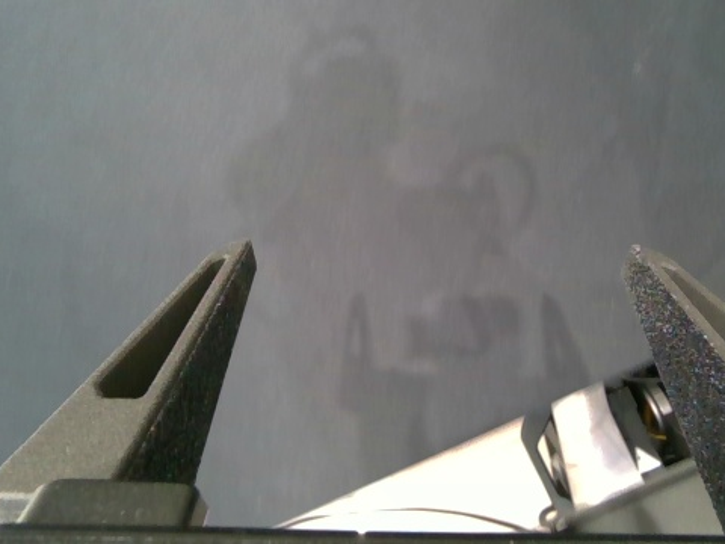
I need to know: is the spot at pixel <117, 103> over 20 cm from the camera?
yes
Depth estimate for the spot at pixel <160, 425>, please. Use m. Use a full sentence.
Seen from the camera, the spot at pixel <160, 425> lies at a depth of 0.08 m.
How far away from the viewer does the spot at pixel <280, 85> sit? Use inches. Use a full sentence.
The spot at pixel <280, 85> appears at a camera distance of 11 in.
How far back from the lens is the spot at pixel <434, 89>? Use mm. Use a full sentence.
From the lens, the spot at pixel <434, 89> is about 270 mm away.
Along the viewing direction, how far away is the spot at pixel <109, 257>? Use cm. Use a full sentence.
Seen from the camera, the spot at pixel <109, 257> lies at a depth of 30 cm.
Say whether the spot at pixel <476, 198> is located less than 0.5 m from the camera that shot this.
yes
